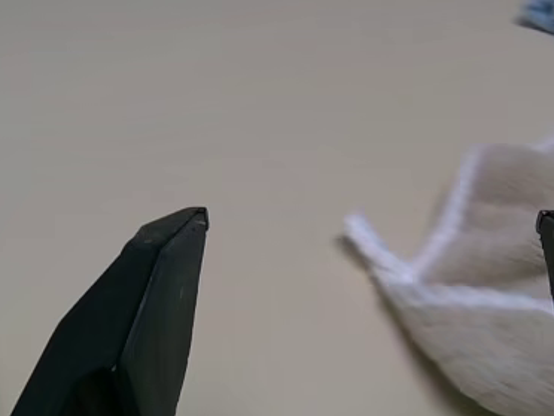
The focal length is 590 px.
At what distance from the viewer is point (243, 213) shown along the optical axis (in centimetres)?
31.5

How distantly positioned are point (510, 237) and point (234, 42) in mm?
312

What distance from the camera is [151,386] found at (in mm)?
90

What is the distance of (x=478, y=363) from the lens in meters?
0.206

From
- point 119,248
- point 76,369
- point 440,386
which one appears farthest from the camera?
point 119,248

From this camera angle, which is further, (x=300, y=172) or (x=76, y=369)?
(x=300, y=172)

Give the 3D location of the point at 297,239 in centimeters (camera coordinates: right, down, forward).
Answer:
(1.1, 1.5, 29.6)

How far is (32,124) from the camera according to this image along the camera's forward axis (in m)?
0.401

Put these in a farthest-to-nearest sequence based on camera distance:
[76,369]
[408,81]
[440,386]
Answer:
1. [408,81]
2. [440,386]
3. [76,369]

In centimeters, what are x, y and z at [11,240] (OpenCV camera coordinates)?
(-13.5, 1.6, 31.0)

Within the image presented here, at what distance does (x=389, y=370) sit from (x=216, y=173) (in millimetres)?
161

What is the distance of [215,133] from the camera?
0.380m

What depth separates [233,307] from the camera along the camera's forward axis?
26.4 cm

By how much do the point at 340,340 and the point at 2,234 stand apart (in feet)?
0.610

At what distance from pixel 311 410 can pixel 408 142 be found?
0.193 m

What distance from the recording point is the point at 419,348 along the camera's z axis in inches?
9.39

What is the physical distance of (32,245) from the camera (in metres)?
0.306

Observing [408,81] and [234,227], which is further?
[408,81]

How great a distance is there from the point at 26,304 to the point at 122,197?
80 millimetres

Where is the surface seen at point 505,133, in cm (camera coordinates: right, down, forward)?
(14.6, -4.7, 36.3)

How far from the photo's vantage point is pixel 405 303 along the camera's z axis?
24.4 centimetres

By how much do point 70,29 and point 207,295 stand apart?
1.194ft
